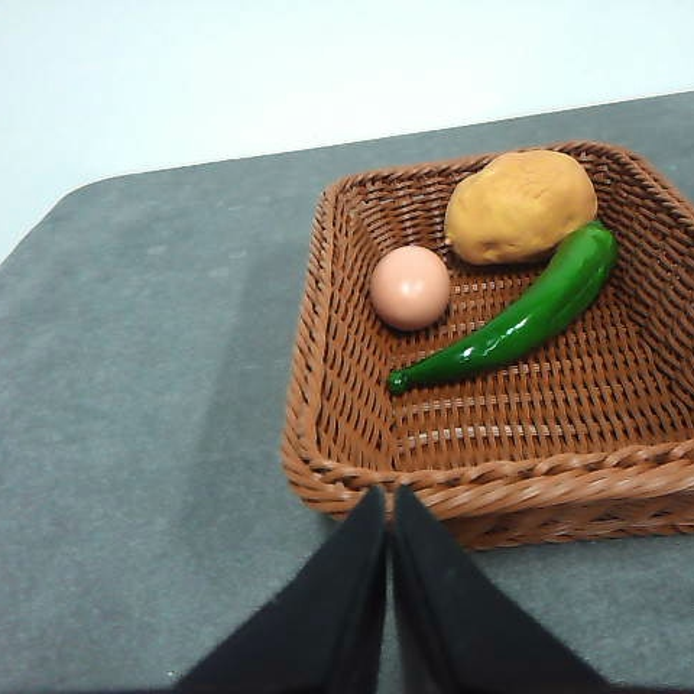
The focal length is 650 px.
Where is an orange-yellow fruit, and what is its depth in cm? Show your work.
Position in the image: (519, 207)
Edges: (454, 252), (580, 164)
Size in pixels = sqrt((580 - 454)^2 + (252 - 164)^2) = 154 px
Actual size: about 8.9 cm
Distance = focal length * actual size / size in pixels = 650 * 8.9 / 154 = 37.6 cm
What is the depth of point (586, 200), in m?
0.385
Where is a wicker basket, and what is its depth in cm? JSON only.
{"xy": [352, 363], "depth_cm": 29.4}
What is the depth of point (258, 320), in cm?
41.3
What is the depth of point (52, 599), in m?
0.255
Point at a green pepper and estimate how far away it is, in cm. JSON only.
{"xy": [518, 313], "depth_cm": 31.9}
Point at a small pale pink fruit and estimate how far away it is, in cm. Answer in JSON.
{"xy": [411, 285], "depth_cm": 33.8}
